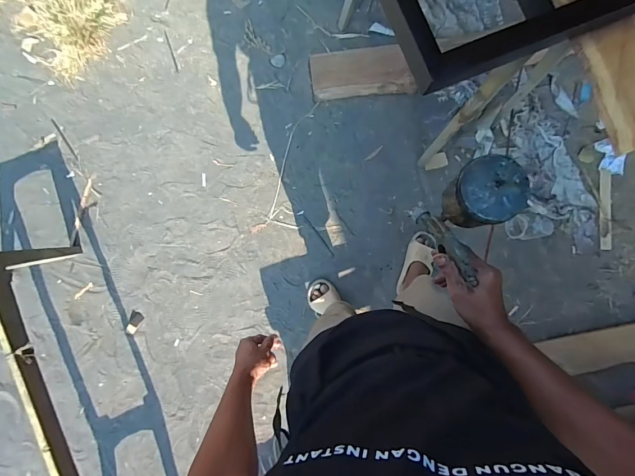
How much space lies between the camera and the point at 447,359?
0.403 meters

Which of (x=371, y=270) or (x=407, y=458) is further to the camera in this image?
(x=371, y=270)

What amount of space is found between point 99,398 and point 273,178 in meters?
1.032

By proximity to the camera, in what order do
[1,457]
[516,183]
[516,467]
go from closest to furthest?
1. [516,467]
2. [516,183]
3. [1,457]

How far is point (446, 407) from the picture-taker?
1.058ft

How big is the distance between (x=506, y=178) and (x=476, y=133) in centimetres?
108.8

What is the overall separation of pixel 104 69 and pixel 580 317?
2.065 m

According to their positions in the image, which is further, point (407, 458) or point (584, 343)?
point (584, 343)

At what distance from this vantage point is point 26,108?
1.370 meters

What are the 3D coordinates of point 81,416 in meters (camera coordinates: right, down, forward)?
(-0.857, 0.648, 1.324)

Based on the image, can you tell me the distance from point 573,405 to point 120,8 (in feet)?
5.880

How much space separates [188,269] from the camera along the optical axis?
1395 millimetres

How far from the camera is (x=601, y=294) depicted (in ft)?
4.689

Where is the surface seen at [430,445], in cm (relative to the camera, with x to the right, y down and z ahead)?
(8.4, 15.4, 27.1)

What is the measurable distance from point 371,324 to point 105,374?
1.244 metres

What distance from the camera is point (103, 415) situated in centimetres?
132.6

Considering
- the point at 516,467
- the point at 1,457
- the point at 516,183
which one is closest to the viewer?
the point at 516,467

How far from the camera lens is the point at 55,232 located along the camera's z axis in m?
1.363

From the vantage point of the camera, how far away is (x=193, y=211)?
1394mm

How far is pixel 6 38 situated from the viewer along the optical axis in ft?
4.567

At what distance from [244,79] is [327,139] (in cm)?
39.9

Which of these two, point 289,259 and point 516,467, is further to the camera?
point 289,259

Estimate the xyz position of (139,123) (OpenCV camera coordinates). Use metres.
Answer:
(-0.683, -0.441, 1.402)
